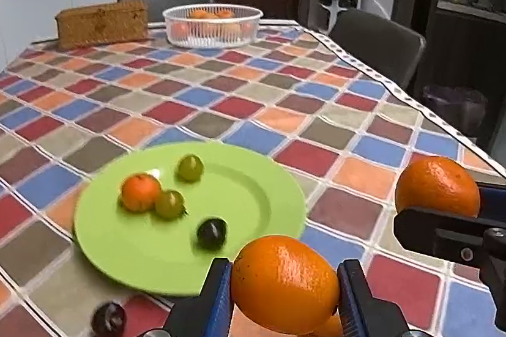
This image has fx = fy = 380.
Prompt: If a pan meant to centre the green plate located at (144, 251) went the right way but far too far, which edge of the view would the green plate located at (144, 251) drift toward, left or right?
Response: right

Prompt: If this photo were cut into a left photo and a right photo, which one, left or right, would the wicker box located at (117, 22) mostly be missing from?
Response: right

